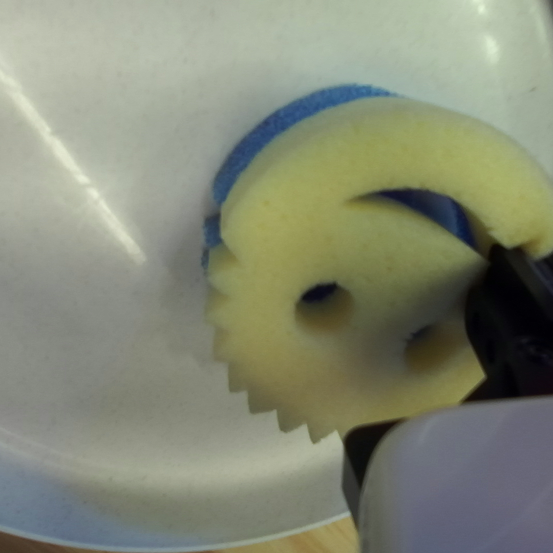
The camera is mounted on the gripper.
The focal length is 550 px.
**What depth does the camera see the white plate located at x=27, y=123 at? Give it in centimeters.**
14.0 centimeters

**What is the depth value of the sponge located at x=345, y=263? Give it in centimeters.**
14.1 centimeters

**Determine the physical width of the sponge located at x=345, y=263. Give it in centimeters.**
8.1 centimeters

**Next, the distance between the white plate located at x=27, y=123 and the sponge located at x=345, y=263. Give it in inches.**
3.5 inches

